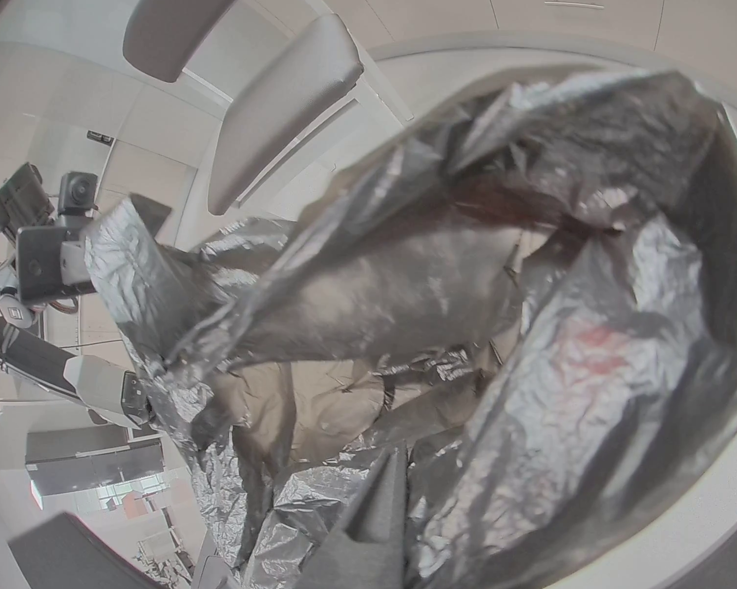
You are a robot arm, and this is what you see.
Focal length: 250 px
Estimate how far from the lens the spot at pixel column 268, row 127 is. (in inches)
About 13.4 inches
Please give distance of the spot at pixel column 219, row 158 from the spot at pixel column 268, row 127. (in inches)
About 7.4 inches
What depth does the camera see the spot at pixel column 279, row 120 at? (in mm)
About 327 millimeters
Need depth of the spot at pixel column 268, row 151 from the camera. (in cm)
About 35.8 centimeters
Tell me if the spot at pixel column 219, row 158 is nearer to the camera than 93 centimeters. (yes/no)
Yes
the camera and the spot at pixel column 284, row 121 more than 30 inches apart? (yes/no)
No
